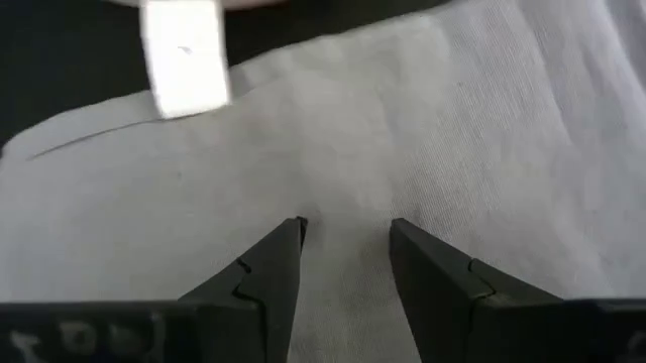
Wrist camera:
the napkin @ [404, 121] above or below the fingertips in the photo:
Above.
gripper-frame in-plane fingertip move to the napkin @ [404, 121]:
0.8 in right / 1.3 in up.
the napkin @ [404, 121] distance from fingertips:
1.9 in.
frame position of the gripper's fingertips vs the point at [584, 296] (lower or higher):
Higher.
